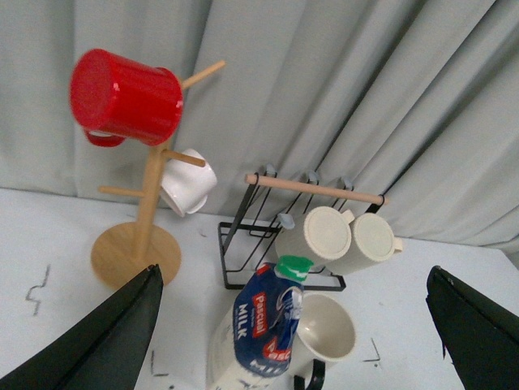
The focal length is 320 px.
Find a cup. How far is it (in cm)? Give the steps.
Location: (186, 186)
Endpoints: (161, 187), (211, 189)
Size in the image = √((211 − 161)² + (189 − 187)²) = 50 px
True size ≈ 6.8 cm
Distance from the camera = focal length × true size ÷ size in the image = 320 × 6.8 ÷ 50 = 43.5 cm
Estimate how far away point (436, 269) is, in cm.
9.7
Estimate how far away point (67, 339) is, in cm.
6.8
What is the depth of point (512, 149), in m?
0.57
